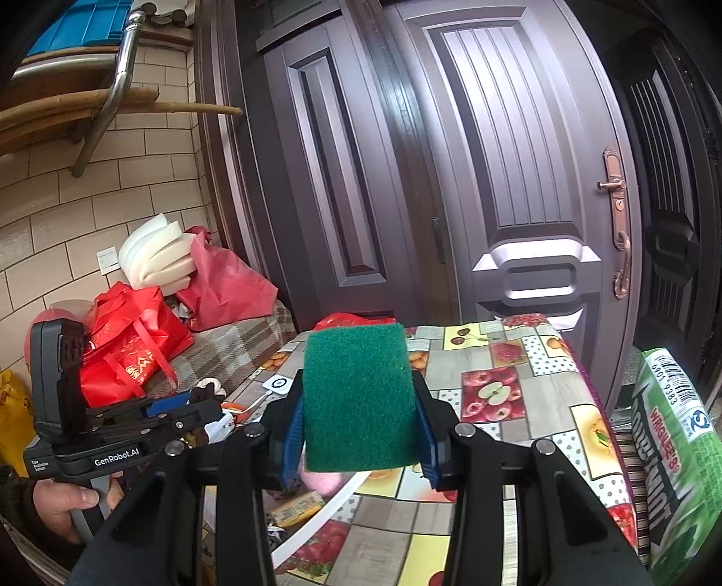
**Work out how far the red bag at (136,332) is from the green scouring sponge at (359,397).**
approx. 72.4 centimetres

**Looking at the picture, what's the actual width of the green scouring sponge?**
approx. 4.0 centimetres

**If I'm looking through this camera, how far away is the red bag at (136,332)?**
approx. 54.3 centimetres

